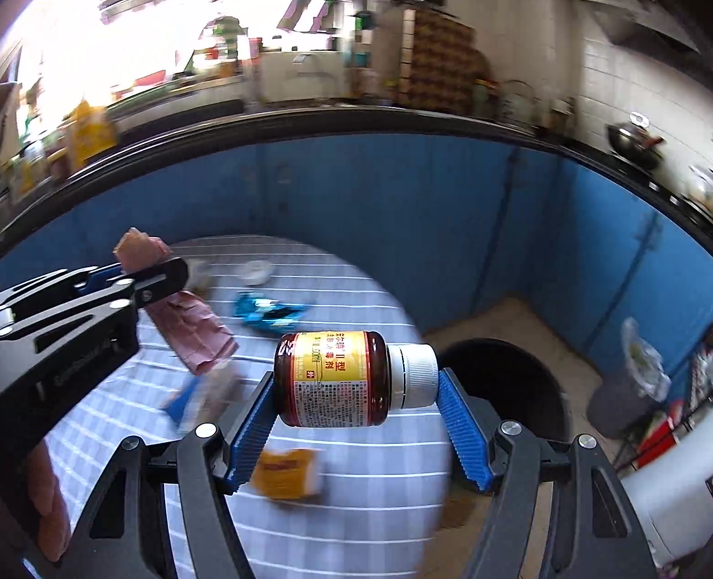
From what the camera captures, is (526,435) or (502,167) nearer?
(526,435)

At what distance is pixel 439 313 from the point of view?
3.295 ft

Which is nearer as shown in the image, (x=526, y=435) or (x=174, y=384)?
(x=526, y=435)

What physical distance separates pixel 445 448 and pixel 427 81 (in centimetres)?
112.2

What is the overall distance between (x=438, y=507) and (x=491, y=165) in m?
0.82

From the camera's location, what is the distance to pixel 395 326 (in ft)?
0.95

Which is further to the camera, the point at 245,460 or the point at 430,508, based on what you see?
the point at 430,508

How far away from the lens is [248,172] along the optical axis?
440 millimetres

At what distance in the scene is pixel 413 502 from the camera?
0.508 ft

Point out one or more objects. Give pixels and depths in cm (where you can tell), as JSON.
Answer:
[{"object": "black trash bin", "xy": [510, 379], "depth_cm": 37.2}, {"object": "bag", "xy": [647, 364]}, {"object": "yellow packet", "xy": [288, 476], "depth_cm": 15.3}, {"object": "brown bottle", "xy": [334, 379], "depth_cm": 10.3}, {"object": "teal wrapper", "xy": [267, 311], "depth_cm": 26.5}]

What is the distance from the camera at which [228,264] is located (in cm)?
37.4

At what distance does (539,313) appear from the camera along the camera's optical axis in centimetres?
113.9

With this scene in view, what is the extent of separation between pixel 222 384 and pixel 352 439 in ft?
0.39

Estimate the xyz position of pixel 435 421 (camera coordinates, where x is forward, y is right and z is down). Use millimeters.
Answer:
(206, 64, 107)

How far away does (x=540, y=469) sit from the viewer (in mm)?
49

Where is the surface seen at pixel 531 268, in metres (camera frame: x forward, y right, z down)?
(1.131, 0.811, -0.106)

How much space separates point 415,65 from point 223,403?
1.11 meters

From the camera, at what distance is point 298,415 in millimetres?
102
